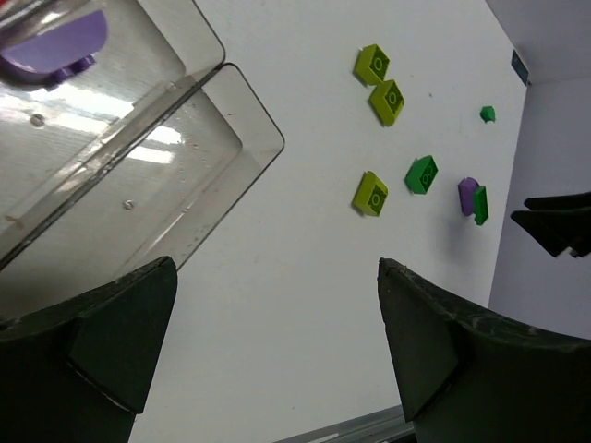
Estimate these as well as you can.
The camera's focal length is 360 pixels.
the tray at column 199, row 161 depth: 12.2 in
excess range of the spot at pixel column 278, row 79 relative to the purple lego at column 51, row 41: 5.8 in
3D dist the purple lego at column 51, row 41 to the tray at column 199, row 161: 5.1 in
